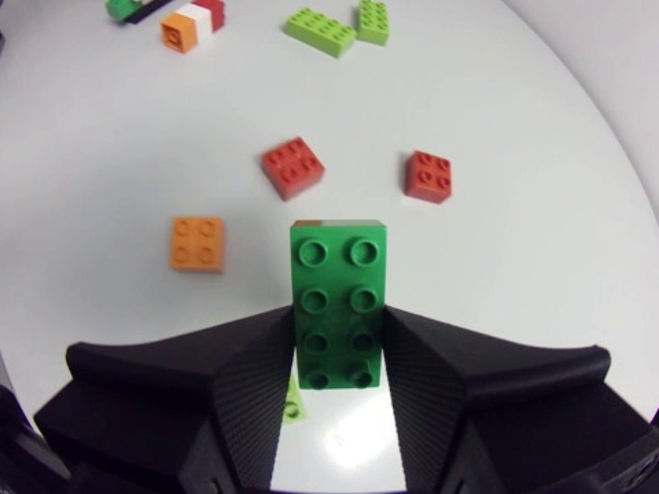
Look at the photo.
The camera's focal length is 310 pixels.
<question>Estimate how far from the lens the green brick at (338, 297) is. Use cm. Roughly is fine. Format: JSON</question>
<answer>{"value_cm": 10}</answer>
<question>I'm wondering how far the green brick at (338, 297) is from the orange brick at (197, 243). Use cm. Roughly is fine. Format: JSON</question>
<answer>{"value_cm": 11}</answer>
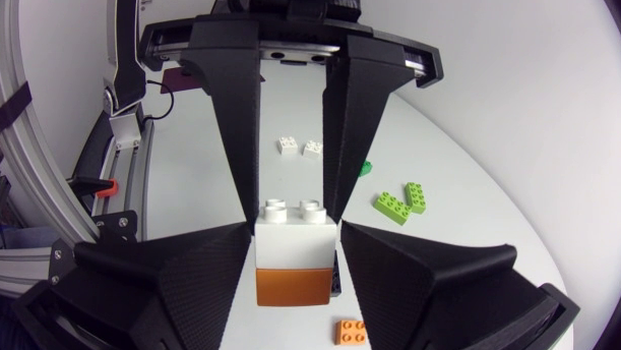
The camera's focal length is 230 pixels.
<question>Estimate how far from the lens pixel (442, 34) is. Use cm. Roughly is fine. Format: JSON</question>
<answer>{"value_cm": 61}</answer>
<question>I'm wondering how far pixel (419, 190) is from the brown brick at (292, 286). Use cm. Roughly is fine. Format: JSON</question>
<answer>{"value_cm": 40}</answer>
